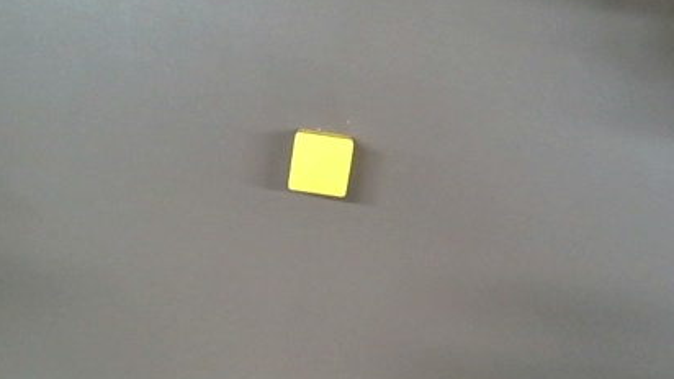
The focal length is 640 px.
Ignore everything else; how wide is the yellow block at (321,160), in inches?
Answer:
2.0 in
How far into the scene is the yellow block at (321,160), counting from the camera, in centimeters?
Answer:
54.6 cm
